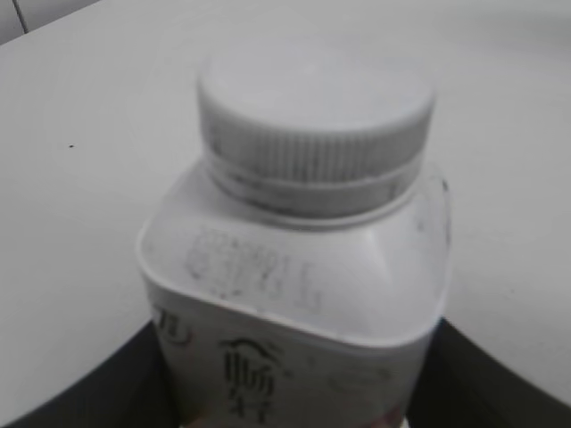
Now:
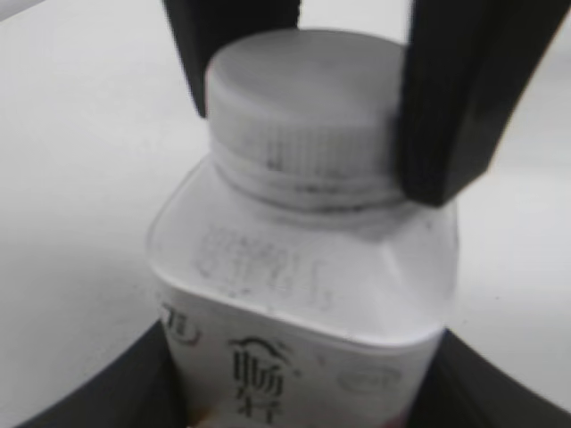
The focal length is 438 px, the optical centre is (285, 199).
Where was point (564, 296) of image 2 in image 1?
out of view
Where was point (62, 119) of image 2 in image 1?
[139, 110]
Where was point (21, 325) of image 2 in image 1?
[104, 305]
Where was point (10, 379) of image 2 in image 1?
[93, 356]
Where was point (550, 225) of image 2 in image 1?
out of view
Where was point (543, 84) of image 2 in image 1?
out of view
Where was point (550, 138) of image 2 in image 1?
out of view
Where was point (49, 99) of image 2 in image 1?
[127, 89]
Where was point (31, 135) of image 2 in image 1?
[111, 122]
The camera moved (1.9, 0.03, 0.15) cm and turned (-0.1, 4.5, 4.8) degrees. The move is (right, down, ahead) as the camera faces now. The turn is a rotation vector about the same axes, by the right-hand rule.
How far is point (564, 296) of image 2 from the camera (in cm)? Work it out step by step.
Match in image 1: out of view, so can't triangulate
Depth by eye ~ 18.2 cm
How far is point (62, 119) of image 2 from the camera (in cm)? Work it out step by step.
Match in image 1: (139, 110)
Lens distortion: small
With the camera's turn undone = (139, 110) rotated by (0.1, -4.5, -4.8) degrees = (92, 121)
Shift in x = 92 - 62 = 30 px
Pixels from centre = 92 - 285 = -193 px
Depth = (focal length * move right - pixels from centre * move ahead) / shift = (438 * 1.9 - (-193) * 0.15) / 30 = (832.2 - (-28.95)) / 30 = 861.15 / 30 = 28.7 cm
